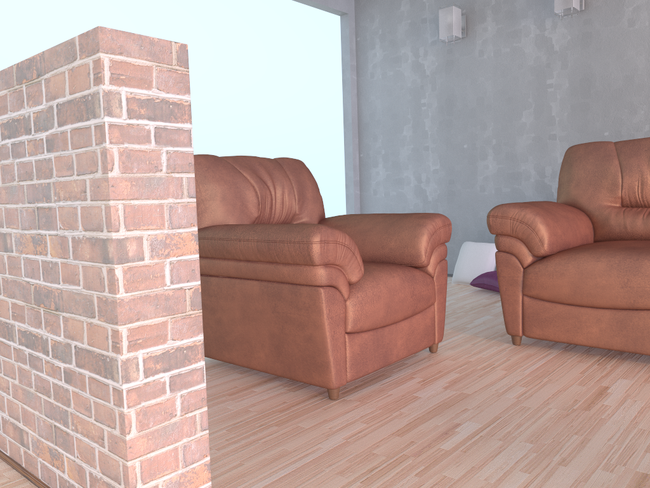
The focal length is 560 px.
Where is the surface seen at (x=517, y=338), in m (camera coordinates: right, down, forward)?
(0.89, 0.43, 2.59)

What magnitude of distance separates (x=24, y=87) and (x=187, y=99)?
413 mm

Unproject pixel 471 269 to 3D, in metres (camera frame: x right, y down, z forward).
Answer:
(1.10, 0.19, 4.23)

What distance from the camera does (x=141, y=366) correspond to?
1.15 m

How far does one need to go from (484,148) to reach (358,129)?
1.28 metres

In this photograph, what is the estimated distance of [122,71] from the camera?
3.59 feet

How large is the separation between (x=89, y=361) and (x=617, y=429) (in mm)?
1489

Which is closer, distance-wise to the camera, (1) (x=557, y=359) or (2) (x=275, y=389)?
(2) (x=275, y=389)

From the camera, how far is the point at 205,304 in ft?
7.59

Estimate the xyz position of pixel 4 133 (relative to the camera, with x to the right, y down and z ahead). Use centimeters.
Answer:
(-80, -27, 141)

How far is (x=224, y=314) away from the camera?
225 centimetres

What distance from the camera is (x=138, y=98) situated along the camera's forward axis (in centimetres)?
112

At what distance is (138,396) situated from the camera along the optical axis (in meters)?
1.15

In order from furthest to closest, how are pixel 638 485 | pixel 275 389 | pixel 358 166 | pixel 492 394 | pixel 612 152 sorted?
pixel 358 166
pixel 612 152
pixel 275 389
pixel 492 394
pixel 638 485

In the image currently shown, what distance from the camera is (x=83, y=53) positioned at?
110cm

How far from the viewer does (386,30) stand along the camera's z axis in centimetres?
492

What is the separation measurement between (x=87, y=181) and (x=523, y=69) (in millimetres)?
3790

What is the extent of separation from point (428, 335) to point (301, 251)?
2.78ft

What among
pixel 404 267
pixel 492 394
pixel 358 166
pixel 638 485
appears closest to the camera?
pixel 638 485

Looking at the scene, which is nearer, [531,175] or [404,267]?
[404,267]

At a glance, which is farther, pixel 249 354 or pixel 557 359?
pixel 557 359

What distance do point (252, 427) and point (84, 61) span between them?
3.88 feet

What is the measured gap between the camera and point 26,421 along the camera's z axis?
4.86 ft
